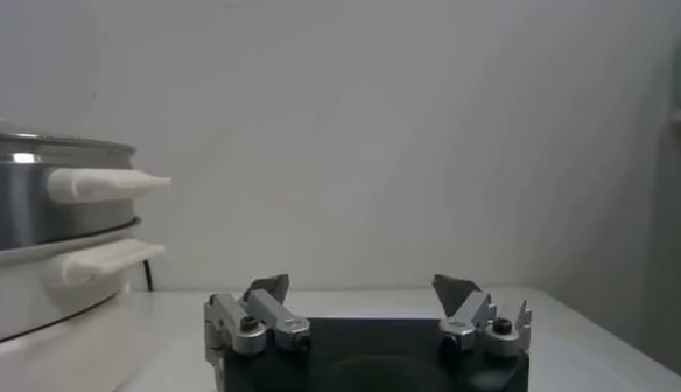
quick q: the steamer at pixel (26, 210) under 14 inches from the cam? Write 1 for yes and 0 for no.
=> 1
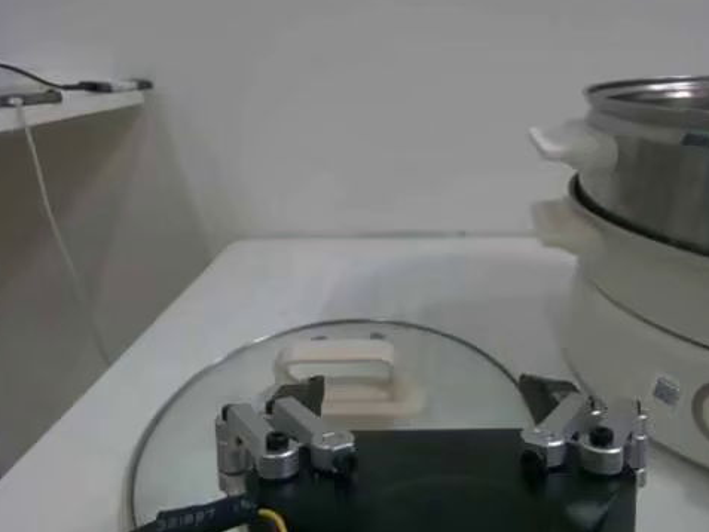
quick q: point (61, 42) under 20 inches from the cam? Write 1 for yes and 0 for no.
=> 0
